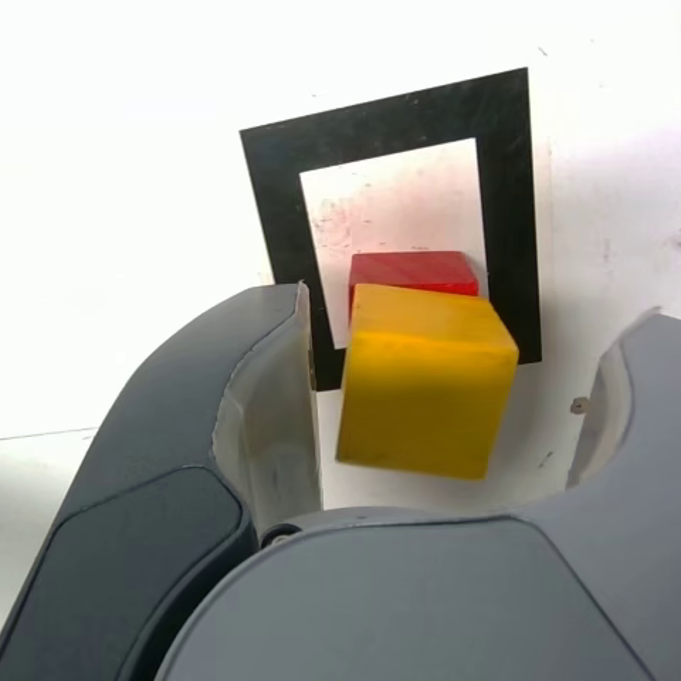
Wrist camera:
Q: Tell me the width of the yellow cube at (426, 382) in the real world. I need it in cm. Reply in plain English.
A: Looks like 4.0 centimetres.
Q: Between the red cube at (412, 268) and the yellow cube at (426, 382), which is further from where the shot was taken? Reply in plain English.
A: the red cube
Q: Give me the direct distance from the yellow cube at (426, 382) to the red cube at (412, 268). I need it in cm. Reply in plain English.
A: It comes to 6.1 centimetres.
